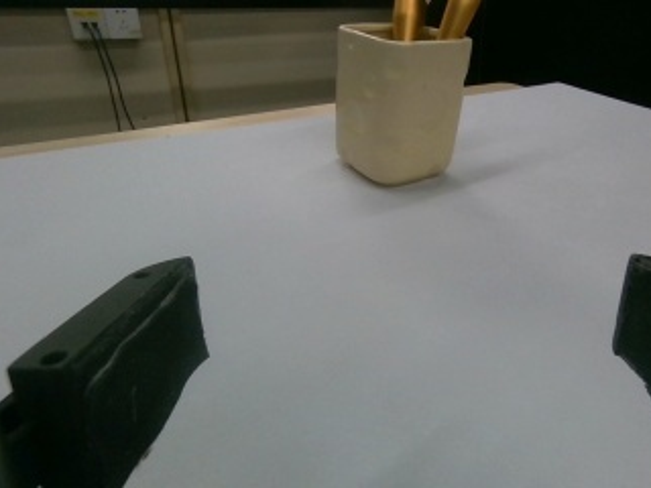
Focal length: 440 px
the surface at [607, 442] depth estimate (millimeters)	164
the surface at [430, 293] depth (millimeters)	240
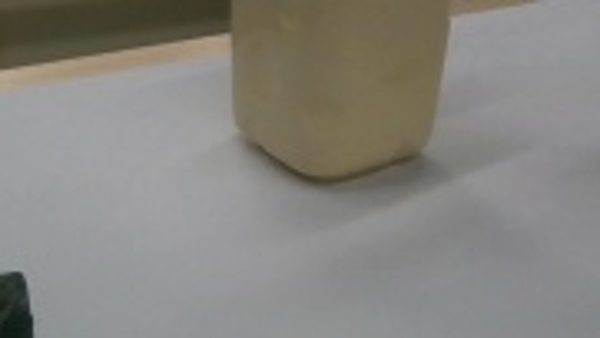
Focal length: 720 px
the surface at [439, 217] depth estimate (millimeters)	312
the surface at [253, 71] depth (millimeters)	334
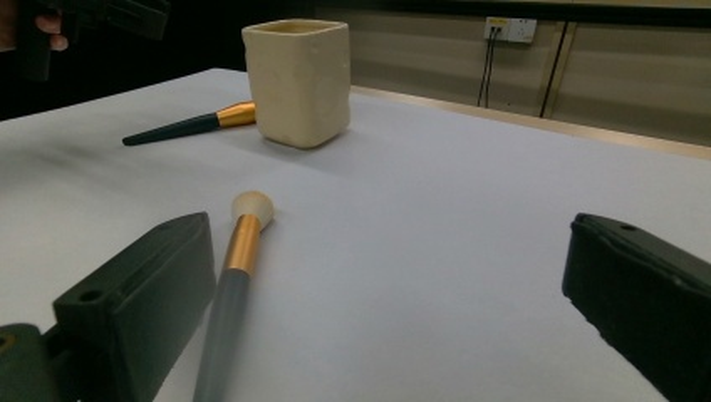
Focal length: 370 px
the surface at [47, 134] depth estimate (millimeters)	410
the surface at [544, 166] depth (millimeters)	329
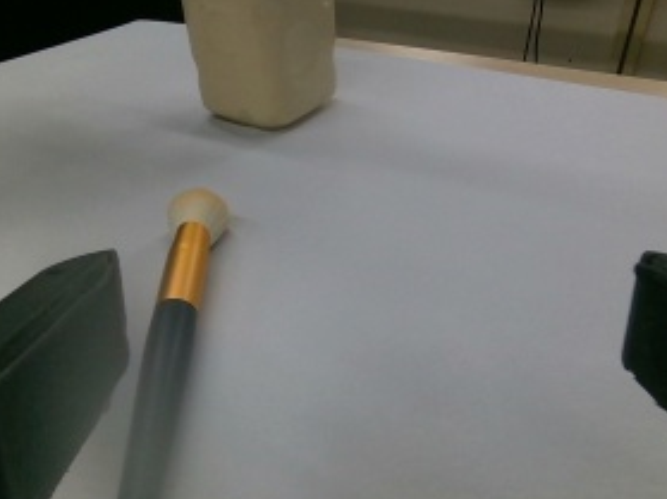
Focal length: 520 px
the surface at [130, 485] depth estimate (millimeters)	147
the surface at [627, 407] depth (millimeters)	171
